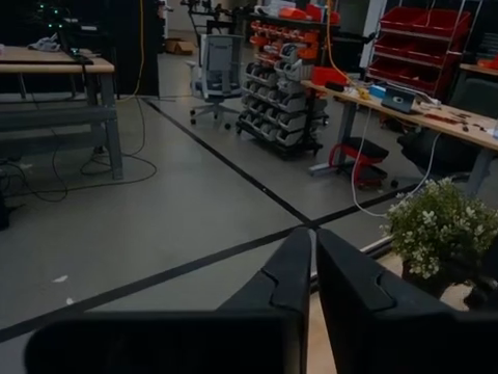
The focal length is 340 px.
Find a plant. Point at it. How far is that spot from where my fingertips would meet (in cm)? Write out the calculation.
Where the fingertips would meet: pixel (314, 248), depth ~ 11.0 cm
Plant: pixel (443, 228), depth ~ 49.0 cm
Forward = object depth - fingertip depth = 49.0 - 11.0 = 38.0 cm
Right of the fingertips ~ 22.5 cm
Down from the fingertips ~ 3.6 cm
Total distance = sqrt(forward**2 + right**2 + down**2) = sqrt(38.0**2 + 22.5**2 + 3.6**2) = 44.3 cm
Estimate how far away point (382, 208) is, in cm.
285.9
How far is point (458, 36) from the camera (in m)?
4.54
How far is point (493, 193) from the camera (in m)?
3.35
